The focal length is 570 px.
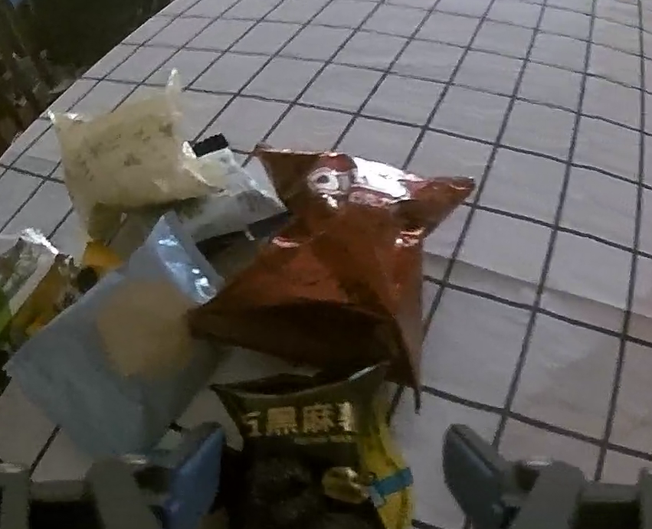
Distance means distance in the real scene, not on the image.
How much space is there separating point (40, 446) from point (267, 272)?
0.118 meters

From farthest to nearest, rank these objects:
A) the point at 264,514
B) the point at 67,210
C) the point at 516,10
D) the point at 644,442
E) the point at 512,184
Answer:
the point at 516,10 > the point at 67,210 > the point at 512,184 > the point at 644,442 > the point at 264,514

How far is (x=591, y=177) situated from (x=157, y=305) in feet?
0.688

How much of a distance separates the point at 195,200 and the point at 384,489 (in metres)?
0.146

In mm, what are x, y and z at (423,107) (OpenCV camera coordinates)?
(53, -87, 304)

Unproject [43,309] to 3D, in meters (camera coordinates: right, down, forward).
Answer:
(-0.126, 0.018, 0.232)

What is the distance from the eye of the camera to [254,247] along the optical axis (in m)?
0.243

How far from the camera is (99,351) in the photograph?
191 mm

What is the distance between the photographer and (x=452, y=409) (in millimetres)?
194

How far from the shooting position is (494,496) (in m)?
0.095

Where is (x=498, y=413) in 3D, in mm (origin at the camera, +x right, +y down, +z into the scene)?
(61, 52, 190)

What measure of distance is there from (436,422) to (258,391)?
0.066 m

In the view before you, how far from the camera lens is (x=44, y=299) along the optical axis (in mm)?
233

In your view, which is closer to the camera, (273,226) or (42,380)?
(42,380)

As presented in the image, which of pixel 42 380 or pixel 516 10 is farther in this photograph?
pixel 516 10

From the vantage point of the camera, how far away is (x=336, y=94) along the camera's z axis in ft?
1.052

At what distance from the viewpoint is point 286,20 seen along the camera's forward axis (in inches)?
15.39

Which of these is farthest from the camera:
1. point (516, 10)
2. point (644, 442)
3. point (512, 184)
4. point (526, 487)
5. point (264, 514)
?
point (516, 10)

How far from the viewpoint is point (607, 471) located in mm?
170

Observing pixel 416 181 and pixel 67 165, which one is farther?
pixel 67 165

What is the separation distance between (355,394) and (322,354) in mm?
26

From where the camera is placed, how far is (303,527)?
0.138m
